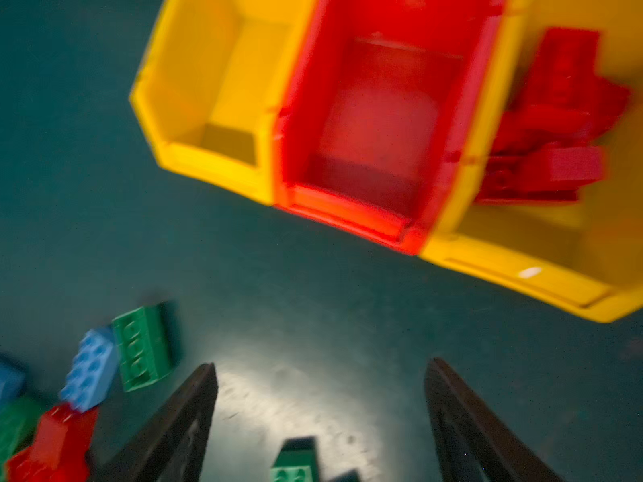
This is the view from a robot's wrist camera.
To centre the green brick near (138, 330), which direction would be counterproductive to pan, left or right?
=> right
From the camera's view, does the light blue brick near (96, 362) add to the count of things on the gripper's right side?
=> no
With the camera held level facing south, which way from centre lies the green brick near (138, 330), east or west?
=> east
